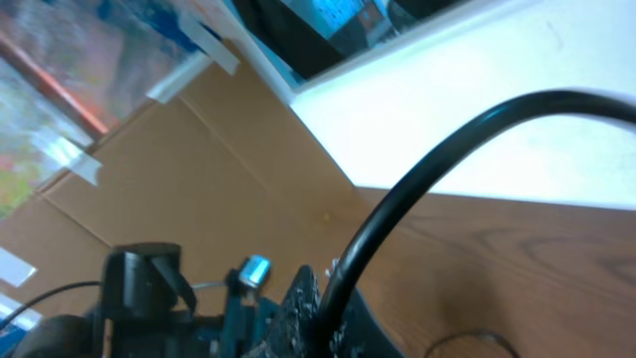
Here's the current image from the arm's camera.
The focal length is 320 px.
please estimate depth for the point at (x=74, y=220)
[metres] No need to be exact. approximately 0.75m
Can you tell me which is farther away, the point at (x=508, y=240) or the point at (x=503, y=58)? the point at (x=508, y=240)
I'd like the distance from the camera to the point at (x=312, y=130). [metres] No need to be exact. approximately 1.03m
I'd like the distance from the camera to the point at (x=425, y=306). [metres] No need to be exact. approximately 0.58m
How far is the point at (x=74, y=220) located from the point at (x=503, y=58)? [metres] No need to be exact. approximately 0.92m
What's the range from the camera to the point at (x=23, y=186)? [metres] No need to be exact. approximately 0.71m
